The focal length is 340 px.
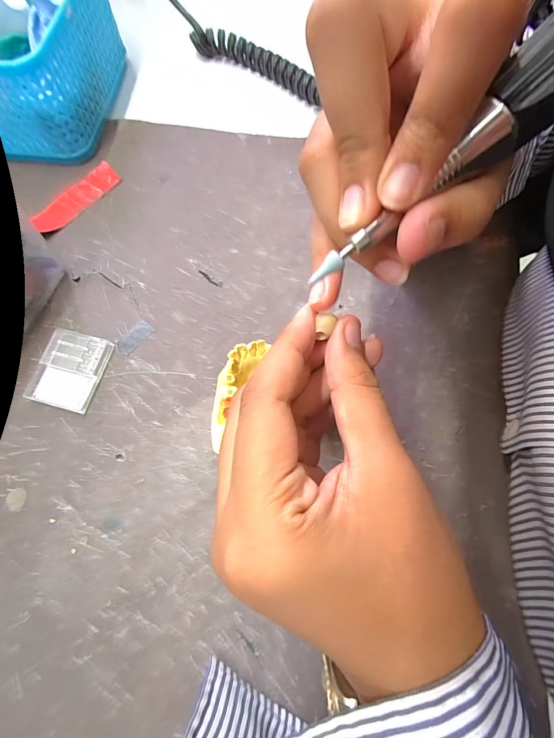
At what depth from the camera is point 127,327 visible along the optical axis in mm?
210

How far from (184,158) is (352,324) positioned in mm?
211

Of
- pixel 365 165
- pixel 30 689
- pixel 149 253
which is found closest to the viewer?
pixel 365 165

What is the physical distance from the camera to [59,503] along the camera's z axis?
0.18 metres

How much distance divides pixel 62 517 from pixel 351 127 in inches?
8.31

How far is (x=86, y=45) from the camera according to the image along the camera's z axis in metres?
0.23

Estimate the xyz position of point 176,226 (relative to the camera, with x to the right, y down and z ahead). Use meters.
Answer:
(-0.068, -0.096, 0.232)

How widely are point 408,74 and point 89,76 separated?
24.4 centimetres

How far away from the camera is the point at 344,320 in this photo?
121 millimetres

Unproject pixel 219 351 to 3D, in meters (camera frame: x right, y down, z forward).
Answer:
(-0.035, -0.011, 0.206)

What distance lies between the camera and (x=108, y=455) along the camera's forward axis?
188 mm

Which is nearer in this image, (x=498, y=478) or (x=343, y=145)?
(x=343, y=145)

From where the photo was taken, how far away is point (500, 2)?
0.07 m

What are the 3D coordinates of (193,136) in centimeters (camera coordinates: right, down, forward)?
(-6.3, -17.4, 25.7)

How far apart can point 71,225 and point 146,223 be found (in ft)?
0.17

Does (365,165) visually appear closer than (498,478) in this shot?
Yes

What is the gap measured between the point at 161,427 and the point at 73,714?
0.13 meters

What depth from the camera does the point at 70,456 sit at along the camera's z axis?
18.7cm

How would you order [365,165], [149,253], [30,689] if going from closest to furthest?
[365,165] → [30,689] → [149,253]

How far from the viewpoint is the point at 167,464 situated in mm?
186

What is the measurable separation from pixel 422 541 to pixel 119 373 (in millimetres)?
177

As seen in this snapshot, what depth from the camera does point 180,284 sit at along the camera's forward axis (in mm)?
219

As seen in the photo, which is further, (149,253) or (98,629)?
(149,253)
